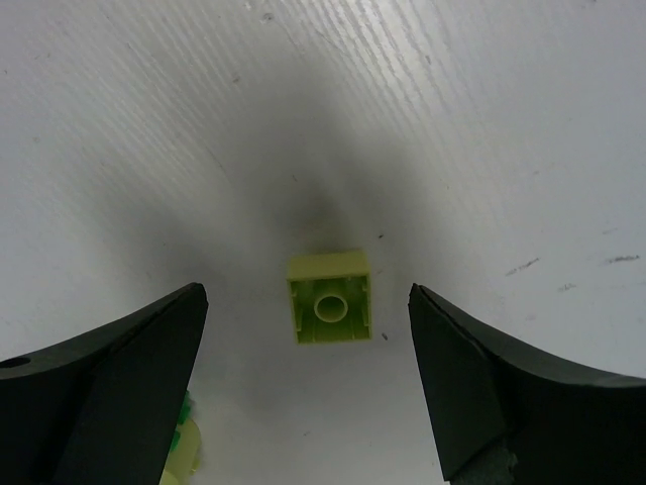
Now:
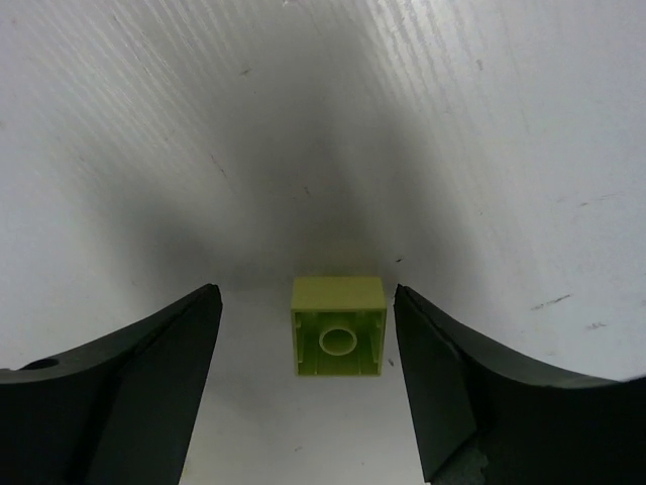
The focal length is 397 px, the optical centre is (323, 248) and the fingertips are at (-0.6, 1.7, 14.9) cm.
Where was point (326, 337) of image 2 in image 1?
[320, 305]
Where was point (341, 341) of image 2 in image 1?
[334, 307]
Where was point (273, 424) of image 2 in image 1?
[279, 405]
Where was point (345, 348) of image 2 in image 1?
[338, 314]
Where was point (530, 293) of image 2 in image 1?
[502, 259]
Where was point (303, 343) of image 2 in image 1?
[300, 311]
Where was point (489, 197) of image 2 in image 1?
[453, 173]
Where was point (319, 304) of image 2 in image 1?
[311, 273]
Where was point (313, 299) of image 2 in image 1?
[306, 268]
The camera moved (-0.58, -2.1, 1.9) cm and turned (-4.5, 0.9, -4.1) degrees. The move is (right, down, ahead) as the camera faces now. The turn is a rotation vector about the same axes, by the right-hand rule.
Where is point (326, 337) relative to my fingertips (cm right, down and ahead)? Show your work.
In image 1: (320, 305)
Lens distortion: small
Without the rotation = (320, 305) rotated by (4.5, -0.9, 4.1) degrees = (311, 273)
Shift in y = 273 − 337 = -64 px
Pixels from centre = 273 − 248 = 25 px
Depth = (focal length × move down − pixels from centre × move ahead) ÷ shift = (397 × (-2.1) − 25 × 1.9) ÷ (-64) = (-833.7 − 47.5) ÷ (-64) = -881.2 ÷ (-64) = 13.8 cm
Right of the camera = (x − centre x) × depth ÷ focal length = (326 − 323) × 13.8 ÷ 397 = 0.1 cm
Down from the camera = (y − centre y) × depth ÷ focal length = (337 − 248) × 13.8 ÷ 397 = 3.1 cm
Offset = (right, down, depth) − fingertips = (0.1, 3.1, 13.8) − (-0.6, 1.7, 14.9) = (0.7, 1.4, -1.1) cm
Between the fingers? yes
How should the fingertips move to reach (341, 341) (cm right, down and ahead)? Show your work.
In image 1: (334, 307)
Lens distortion: small
Without the rotation = (334, 307) rotated by (4.5, -0.9, 4.1) degrees = (325, 276)
Shift in y = 276 − 341 = -65 px
Pixels from centre = 276 − 248 = 28 px
Depth = (focal length × move down − pixels from centre × move ahead) ÷ shift = (397 × (-2.1) − 28 × 1.9) ÷ (-65) = (-833.7 − 53.2) ÷ (-65) = -886.9 ÷ (-65) = 13.6 cm
Right of the camera = (x − centre x) × depth ÷ focal length = (341 − 323) × 13.6 ÷ 397 = 0.6 cm
Down from the camera = (y − centre y) × depth ÷ focal length = (341 − 248) × 13.6 ÷ 397 = 3.2 cm
Offset = (right, down, depth) − fingertips = (0.6, 3.2, 13.6) − (-0.6, 1.7, 14.9) = (1.2, 1.5, -1.3) cm
Between the fingers? yes
